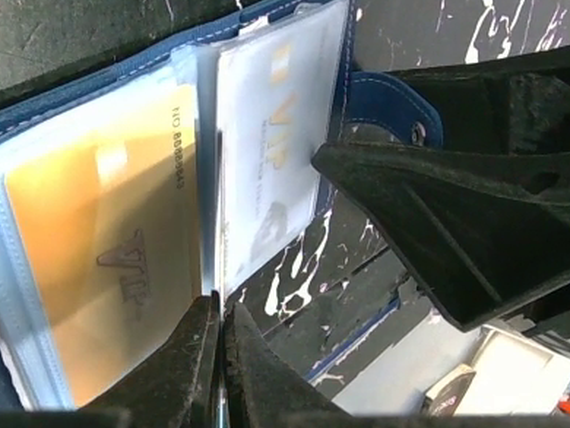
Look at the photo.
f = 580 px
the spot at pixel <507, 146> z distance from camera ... 22 cm
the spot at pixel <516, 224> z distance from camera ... 18 cm
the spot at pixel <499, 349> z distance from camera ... 87 cm
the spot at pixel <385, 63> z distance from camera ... 24 cm
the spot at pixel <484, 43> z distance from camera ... 32 cm
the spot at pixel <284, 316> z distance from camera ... 28 cm
